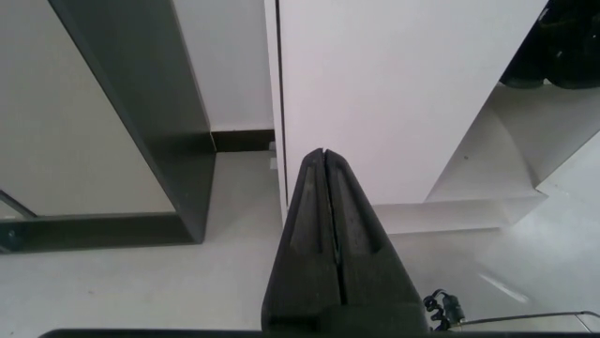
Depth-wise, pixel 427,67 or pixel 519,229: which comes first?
pixel 427,67

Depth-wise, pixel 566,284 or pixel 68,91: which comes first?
pixel 68,91

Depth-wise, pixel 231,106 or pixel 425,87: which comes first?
pixel 425,87

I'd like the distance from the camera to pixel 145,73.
398 mm

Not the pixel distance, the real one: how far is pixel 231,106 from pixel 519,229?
666 mm

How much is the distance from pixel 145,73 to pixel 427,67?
344 mm

